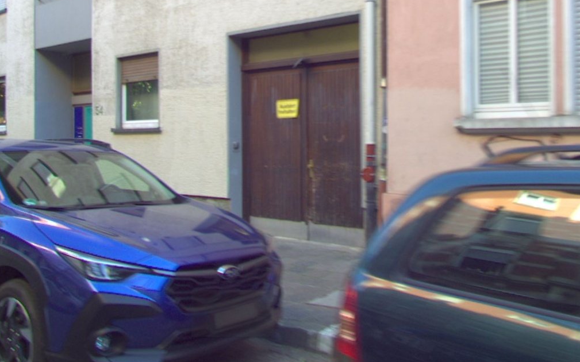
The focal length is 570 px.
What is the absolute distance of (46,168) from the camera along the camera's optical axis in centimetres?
540

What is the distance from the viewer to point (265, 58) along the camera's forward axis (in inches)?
330

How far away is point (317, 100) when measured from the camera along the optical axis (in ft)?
25.9

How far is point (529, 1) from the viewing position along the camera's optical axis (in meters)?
5.73

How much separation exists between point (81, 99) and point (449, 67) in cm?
920

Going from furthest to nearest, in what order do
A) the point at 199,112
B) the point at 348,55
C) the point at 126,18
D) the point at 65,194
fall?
1. the point at 126,18
2. the point at 199,112
3. the point at 348,55
4. the point at 65,194

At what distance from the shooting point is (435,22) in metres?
6.13

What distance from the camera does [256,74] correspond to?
8.53 meters

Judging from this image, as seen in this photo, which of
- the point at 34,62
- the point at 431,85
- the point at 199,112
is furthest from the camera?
the point at 34,62

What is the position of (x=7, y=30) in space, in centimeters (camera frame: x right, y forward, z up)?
(-645, 1294, 335)

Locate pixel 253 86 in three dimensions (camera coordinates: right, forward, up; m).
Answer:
(-0.56, 8.61, 1.40)

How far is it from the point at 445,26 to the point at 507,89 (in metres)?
0.93

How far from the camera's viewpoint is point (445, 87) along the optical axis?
20.1 feet

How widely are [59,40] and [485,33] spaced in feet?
29.1

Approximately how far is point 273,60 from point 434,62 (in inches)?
109

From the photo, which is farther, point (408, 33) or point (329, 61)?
point (329, 61)

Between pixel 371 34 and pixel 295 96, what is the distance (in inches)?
68.1

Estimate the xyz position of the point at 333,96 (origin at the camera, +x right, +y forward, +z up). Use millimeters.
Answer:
(581, 7701, 1113)

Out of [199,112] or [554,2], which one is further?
[199,112]

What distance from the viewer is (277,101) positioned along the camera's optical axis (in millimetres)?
8345

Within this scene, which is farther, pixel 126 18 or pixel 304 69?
pixel 126 18

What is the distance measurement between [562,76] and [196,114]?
547 cm

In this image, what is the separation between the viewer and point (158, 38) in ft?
31.2
